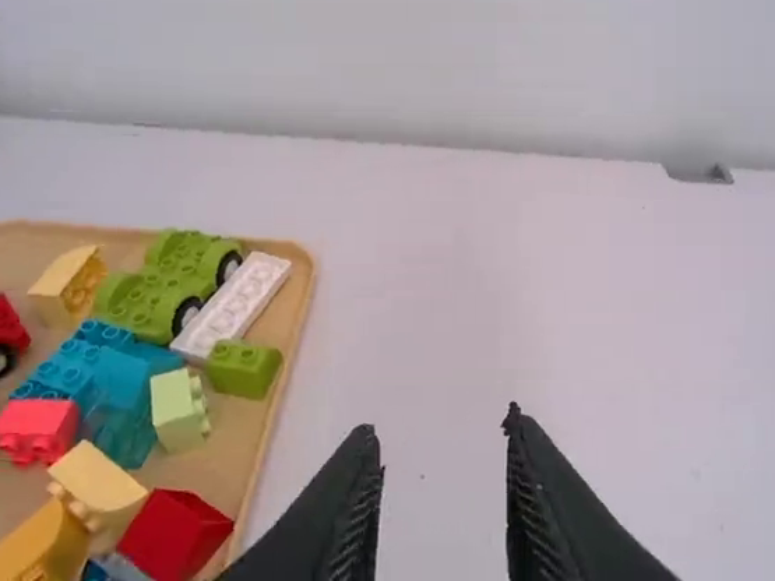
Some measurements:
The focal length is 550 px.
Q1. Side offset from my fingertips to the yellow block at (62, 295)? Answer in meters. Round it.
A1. Around 0.24 m left.

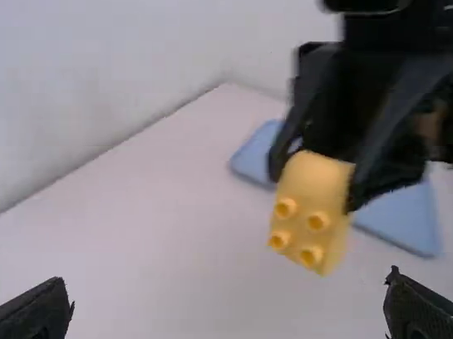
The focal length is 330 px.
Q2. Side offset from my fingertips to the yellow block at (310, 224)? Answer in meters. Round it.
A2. Around 0.03 m right.

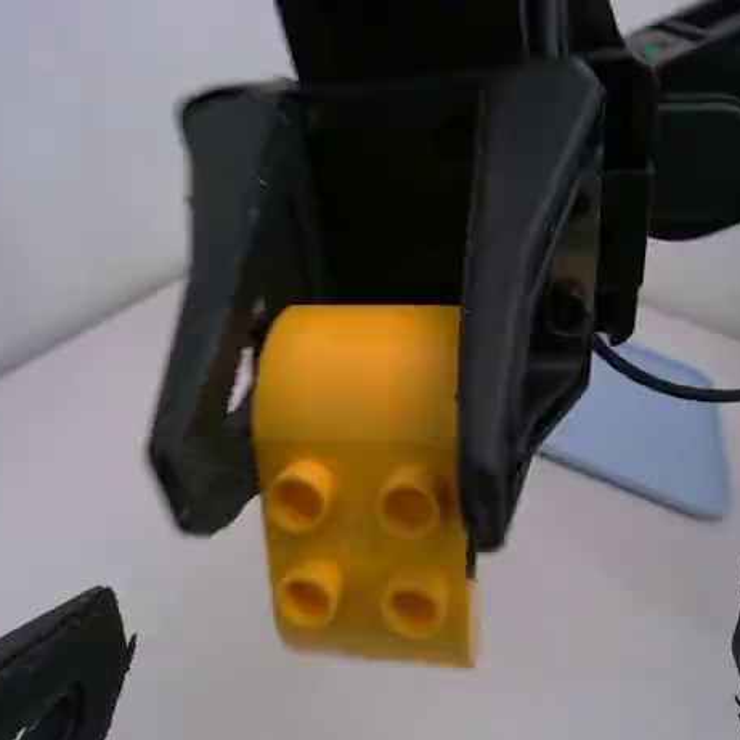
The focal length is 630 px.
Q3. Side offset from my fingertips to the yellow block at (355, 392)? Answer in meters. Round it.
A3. Around 0.01 m left.

